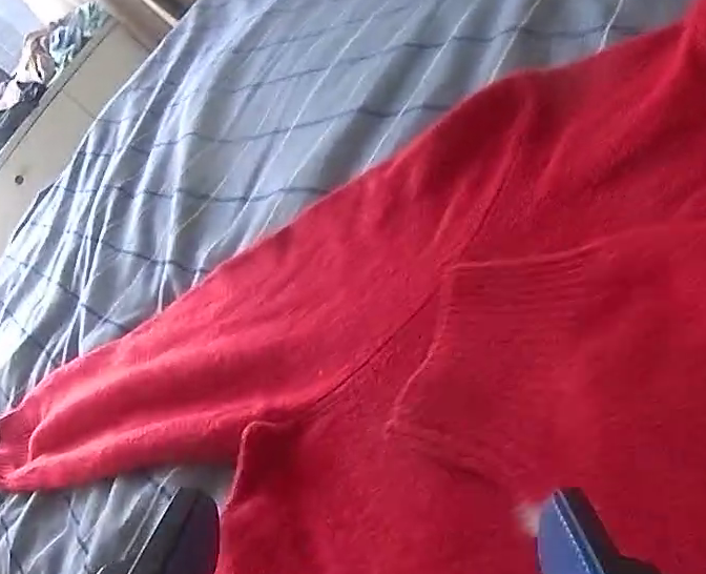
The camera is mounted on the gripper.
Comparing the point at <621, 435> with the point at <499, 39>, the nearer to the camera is the point at <621, 435>.
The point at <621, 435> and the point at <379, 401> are 8.0 cm apart.
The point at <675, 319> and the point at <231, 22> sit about 67.7 cm from each other.
